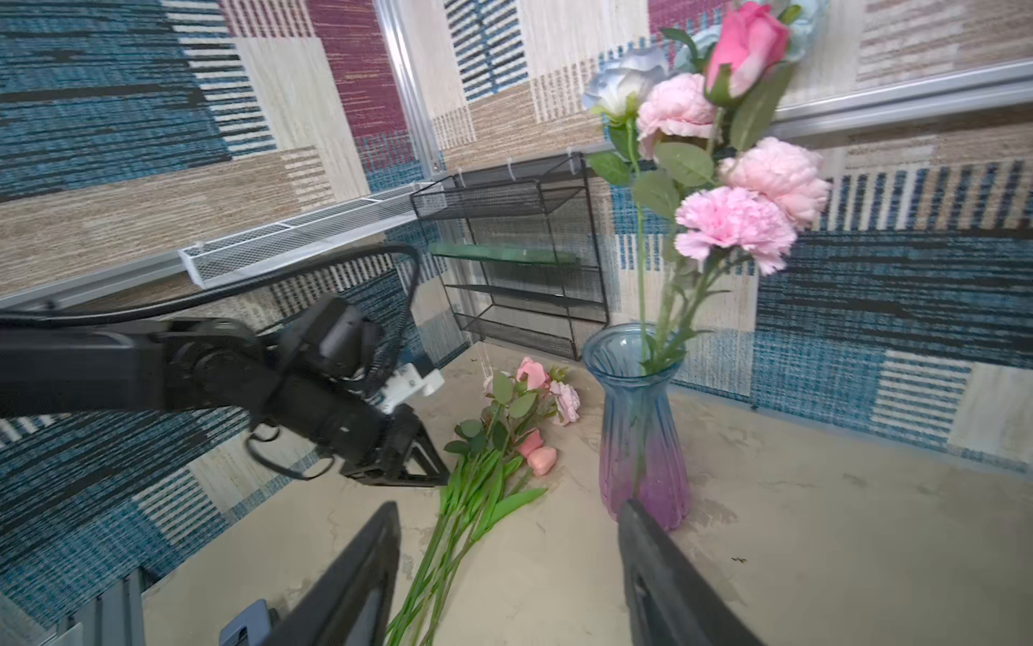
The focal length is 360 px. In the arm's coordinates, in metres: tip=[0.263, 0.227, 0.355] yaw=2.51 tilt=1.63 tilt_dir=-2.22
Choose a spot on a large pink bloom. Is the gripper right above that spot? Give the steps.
Large pink bloom: pixel (676, 111)
Spot straight below the gripper: below the picture
Gap right in the picture ≈ 0.160 m
Gap up in the picture ≈ 0.277 m
Picture right, in the arm's axes = (cos(yaw), sin(yaw)) = (cos(2.51), sin(2.51)) = (-0.807, 0.590)
Picture up, in the arm's axes = (-sin(yaw), cos(yaw)) = (-0.590, -0.807)
Move = gap right × picture right + gap up × picture up = 0.160 × (-0.807, 0.590) + 0.277 × (-0.590, -0.807) = (-0.293, -0.129) m
Target = tip + move = (0.263, 0.227) + (-0.293, -0.129) = (-0.030, 0.098) m
Distance to move = √((-0.293)² + (-0.129)²) = 0.320 m
Lined up (within 0.02 m)? 0.320 ≥ 0.02, so no
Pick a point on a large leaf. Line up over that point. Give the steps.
Large leaf: pixel (686, 160)
Spot straight below the gripper: below the picture
Gap right in the picture ≈ 0.158 m
Gap up in the picture ≈ 0.255 m
Picture right, in the arm's axes = (cos(yaw), sin(yaw)) = (cos(2.51), sin(2.51)) = (-0.807, 0.590)
Picture up, in the arm's axes = (-sin(yaw), cos(yaw)) = (-0.590, -0.807)
Move = gap right × picture right + gap up × picture up = 0.158 × (-0.807, 0.590) + 0.255 × (-0.590, -0.807) = (-0.278, -0.113) m
Target = tip + move = (0.263, 0.227) + (-0.278, -0.113) = (-0.015, 0.114) m
Distance to move = √((-0.278)² + (-0.113)²) = 0.300 m
Lined up before moving (within 0.02 m)? 0.300 ≥ 0.02, so no
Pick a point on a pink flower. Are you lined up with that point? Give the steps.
Pink flower: pixel (776, 169)
Spot straight below the gripper: below the picture
Gap right in the picture ≈ 0.206 m
Gap up in the picture ≈ 0.218 m
Picture right, in the arm's axes = (cos(yaw), sin(yaw)) = (cos(2.51), sin(2.51)) = (-0.807, 0.590)
Picture up, in the arm's axes = (-sin(yaw), cos(yaw)) = (-0.590, -0.807)
Move = gap right × picture right + gap up × picture up = 0.206 × (-0.807, 0.590) + 0.218 × (-0.590, -0.807) = (-0.295, -0.054) m
Target = tip + move = (0.263, 0.227) + (-0.295, -0.054) = (-0.032, 0.173) m
Distance to move = √((-0.295)² + (-0.054)²) = 0.300 m
Lined up (within 0.02 m)? 0.300 ≥ 0.02, so no
